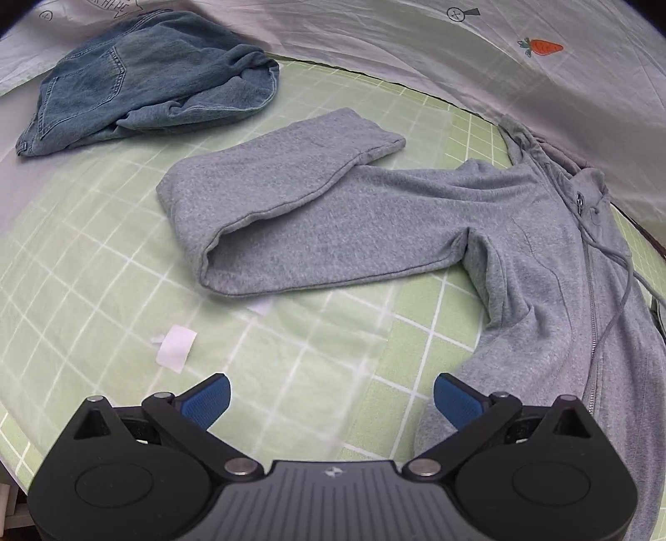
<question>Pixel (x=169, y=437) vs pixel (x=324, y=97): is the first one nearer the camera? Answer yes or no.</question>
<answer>yes</answer>
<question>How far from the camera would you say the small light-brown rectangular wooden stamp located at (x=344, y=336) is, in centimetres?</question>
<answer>can't see any small light-brown rectangular wooden stamp</answer>
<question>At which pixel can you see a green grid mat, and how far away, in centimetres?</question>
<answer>(x=104, y=266), 20.1 cm</answer>
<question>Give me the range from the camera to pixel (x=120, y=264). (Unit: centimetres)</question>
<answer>~20.4 cm</answer>
